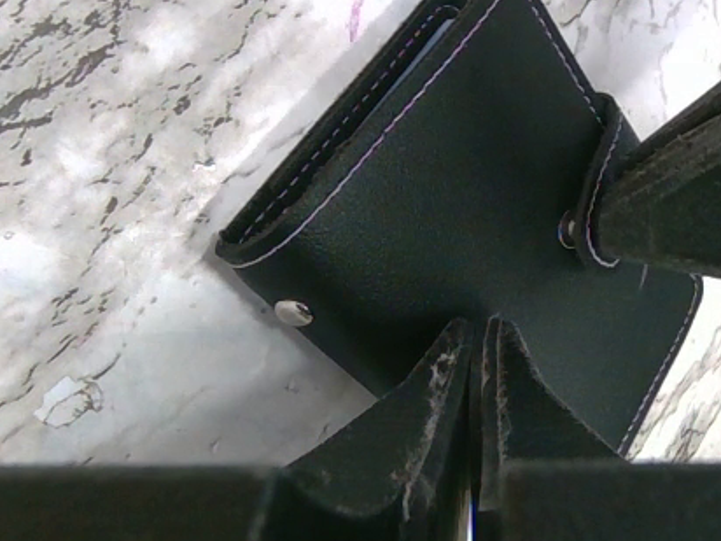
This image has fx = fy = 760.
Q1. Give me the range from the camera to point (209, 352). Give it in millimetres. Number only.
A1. 139

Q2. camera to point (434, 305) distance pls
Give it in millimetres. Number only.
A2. 147

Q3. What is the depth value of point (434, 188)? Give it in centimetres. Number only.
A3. 14.2

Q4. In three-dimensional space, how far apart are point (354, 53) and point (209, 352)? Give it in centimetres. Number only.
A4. 6.0

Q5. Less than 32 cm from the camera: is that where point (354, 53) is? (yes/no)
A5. Yes

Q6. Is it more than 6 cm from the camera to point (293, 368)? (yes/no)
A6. Yes

